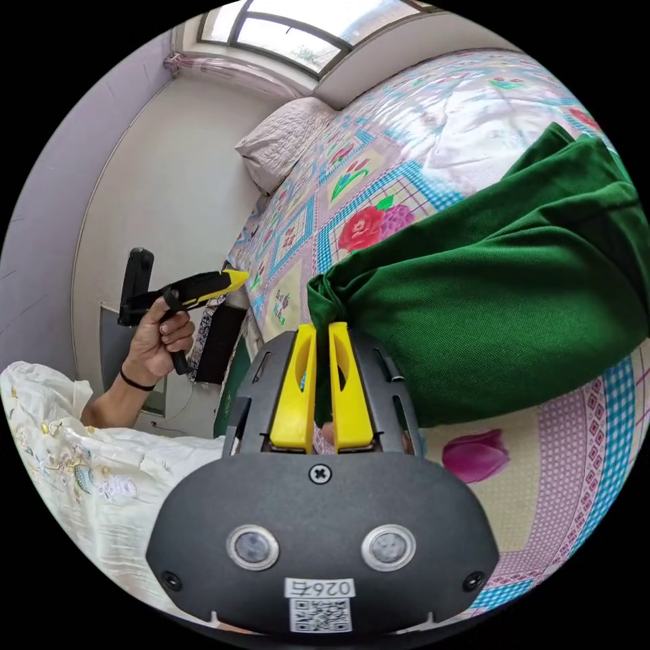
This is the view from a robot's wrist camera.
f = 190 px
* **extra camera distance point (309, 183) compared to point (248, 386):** 580 mm
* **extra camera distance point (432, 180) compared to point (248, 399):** 119 mm
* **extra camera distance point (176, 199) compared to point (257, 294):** 715 mm
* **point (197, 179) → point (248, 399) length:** 2473 mm
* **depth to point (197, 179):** 1388 mm
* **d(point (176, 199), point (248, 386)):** 2463 mm
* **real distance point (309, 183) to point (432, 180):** 643 mm
